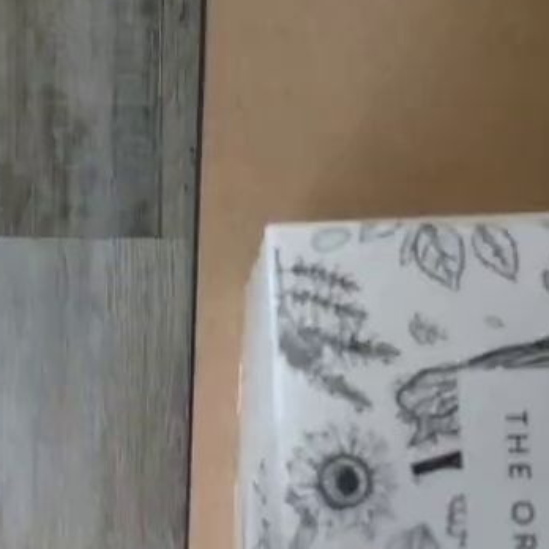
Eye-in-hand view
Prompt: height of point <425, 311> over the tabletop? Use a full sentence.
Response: Point <425, 311> is 18.3 cm above the tabletop.

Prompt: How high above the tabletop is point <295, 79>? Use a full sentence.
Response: Relative to the tabletop, the height of point <295, 79> is 0.0 cm.

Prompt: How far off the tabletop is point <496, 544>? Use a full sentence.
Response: Relative to the tabletop, the height of point <496, 544> is 18.6 cm.

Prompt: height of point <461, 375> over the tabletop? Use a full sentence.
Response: Measured up from the tabletop, point <461, 375> is at 18.4 cm.

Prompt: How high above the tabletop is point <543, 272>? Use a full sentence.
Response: Relative to the tabletop, the height of point <543, 272> is 18.4 cm.

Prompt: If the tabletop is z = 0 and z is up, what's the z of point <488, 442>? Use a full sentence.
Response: Point <488, 442> is 18.5 cm above the tabletop.

